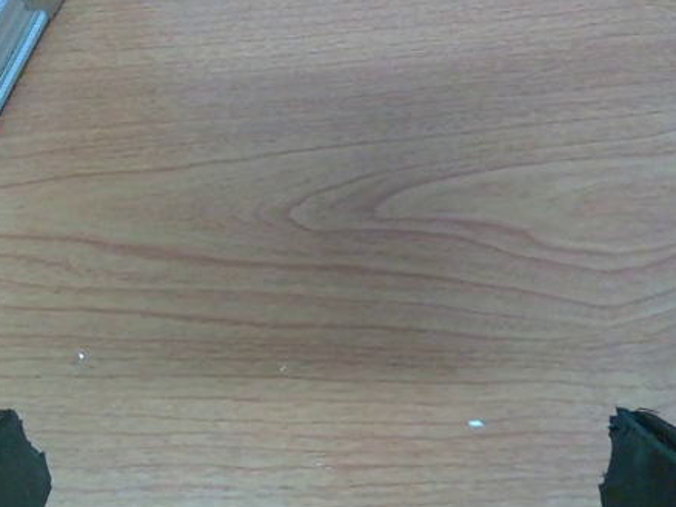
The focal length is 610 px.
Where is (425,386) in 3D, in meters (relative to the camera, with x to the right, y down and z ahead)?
(0.025, 0.038, 0.176)

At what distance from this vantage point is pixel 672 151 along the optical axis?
0.193m

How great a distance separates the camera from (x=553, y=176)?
0.622 ft

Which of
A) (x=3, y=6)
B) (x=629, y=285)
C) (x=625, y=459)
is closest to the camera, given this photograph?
(x=625, y=459)

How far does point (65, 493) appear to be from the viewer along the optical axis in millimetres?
166

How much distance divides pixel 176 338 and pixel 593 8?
172mm

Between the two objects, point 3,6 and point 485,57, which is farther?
point 485,57

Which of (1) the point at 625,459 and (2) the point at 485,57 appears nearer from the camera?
(1) the point at 625,459

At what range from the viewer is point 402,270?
0.597 feet

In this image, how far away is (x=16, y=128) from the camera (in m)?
0.184

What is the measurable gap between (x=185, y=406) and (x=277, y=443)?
28mm

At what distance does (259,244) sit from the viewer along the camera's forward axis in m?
0.181

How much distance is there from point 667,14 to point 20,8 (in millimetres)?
207

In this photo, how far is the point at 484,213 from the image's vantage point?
0.612 feet

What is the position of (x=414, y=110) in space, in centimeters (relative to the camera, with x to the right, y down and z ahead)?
(2.4, -4.6, 19.2)

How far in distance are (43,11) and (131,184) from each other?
2.49 inches

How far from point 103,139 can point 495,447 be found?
0.489ft

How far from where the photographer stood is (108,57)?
190mm

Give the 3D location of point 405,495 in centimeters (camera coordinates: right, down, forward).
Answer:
(1.9, 6.7, 17.1)

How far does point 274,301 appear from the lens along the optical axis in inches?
7.03

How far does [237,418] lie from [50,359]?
57mm

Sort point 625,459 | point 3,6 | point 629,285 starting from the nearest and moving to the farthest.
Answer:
point 625,459, point 3,6, point 629,285

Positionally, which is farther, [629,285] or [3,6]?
[629,285]
